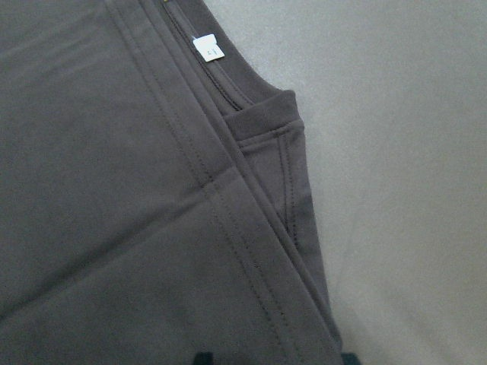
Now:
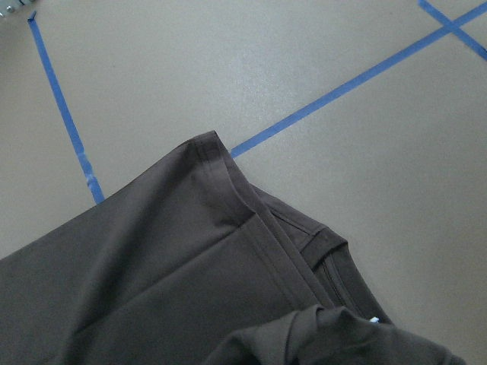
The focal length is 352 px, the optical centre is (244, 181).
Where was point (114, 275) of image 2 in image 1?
out of view
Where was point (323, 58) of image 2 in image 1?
out of view
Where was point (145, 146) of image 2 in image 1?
out of view
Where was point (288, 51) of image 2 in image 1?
out of view
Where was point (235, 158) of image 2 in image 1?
out of view
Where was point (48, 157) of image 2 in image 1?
out of view
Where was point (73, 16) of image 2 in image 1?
out of view
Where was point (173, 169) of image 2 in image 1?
out of view
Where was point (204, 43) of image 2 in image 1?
out of view
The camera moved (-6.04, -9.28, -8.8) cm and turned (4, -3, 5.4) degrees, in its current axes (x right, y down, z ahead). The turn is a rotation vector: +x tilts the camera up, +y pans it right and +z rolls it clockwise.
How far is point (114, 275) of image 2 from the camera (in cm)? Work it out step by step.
In image 1: out of view, so can't triangulate
Depth by eye ≈ 31.3 cm
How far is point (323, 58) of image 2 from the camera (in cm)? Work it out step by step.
In image 1: out of view, so can't triangulate
Depth by eye ≈ 37.1 cm
